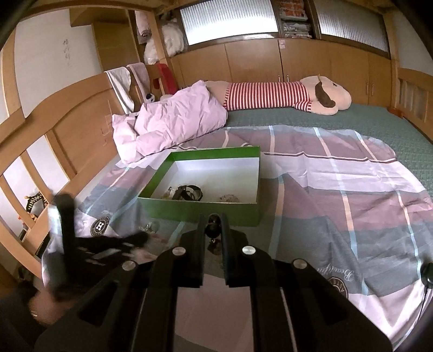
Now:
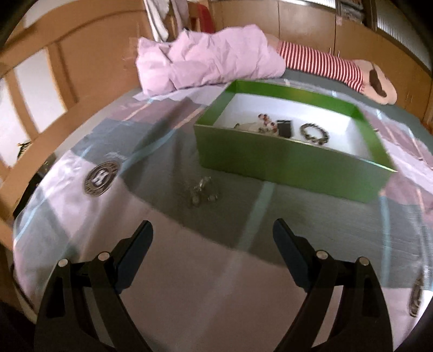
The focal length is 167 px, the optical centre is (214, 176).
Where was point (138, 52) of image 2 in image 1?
[113, 127]
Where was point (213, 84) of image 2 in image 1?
[169, 147]
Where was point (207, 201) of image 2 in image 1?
[150, 234]
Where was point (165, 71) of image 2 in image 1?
[133, 145]
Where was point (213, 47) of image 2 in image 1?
[165, 116]
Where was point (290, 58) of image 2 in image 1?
[238, 100]
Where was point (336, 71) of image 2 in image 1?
[281, 98]
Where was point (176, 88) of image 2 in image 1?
[144, 156]
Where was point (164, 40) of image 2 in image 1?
[132, 110]
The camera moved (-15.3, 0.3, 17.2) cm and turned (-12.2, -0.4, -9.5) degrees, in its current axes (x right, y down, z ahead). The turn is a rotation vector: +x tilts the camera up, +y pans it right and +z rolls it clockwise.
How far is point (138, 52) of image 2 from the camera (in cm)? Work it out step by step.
Match in image 1: (113, 127)
Lens distortion: too large to triangulate
Depth by eye ≈ 44.9 cm
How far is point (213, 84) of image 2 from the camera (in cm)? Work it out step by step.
Match in image 1: (169, 147)
Lens distortion: too large to triangulate
Depth by eye ≈ 48.9 cm
